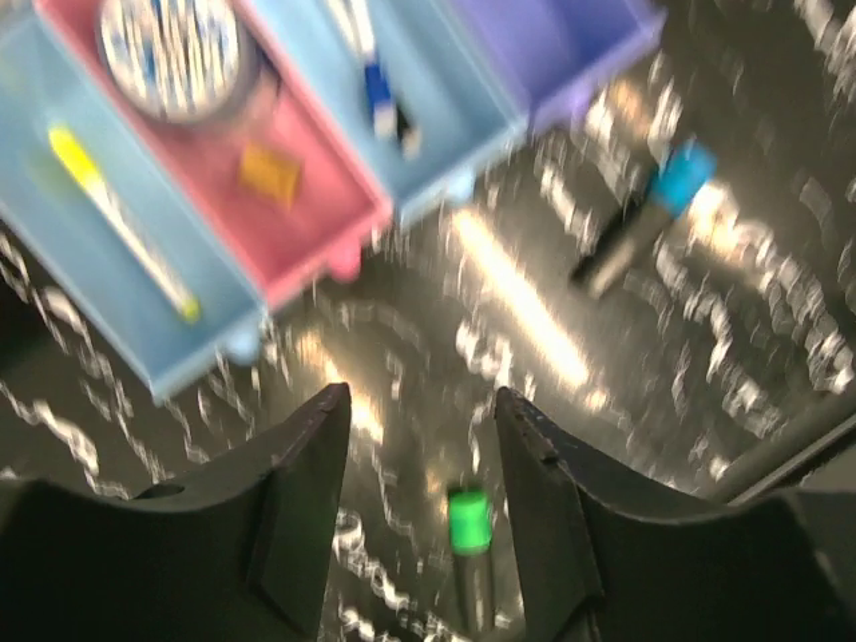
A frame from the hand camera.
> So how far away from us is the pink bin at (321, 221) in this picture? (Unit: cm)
31.0
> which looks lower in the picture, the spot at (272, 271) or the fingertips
the fingertips
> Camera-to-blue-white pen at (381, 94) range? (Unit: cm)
27.8
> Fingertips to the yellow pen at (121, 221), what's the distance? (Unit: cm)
24.1
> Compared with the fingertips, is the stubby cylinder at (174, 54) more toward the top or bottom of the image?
top
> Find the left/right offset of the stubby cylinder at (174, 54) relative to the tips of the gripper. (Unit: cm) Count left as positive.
11.1
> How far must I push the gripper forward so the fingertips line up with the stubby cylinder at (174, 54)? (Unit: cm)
15.4
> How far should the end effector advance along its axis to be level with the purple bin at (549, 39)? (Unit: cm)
24.2
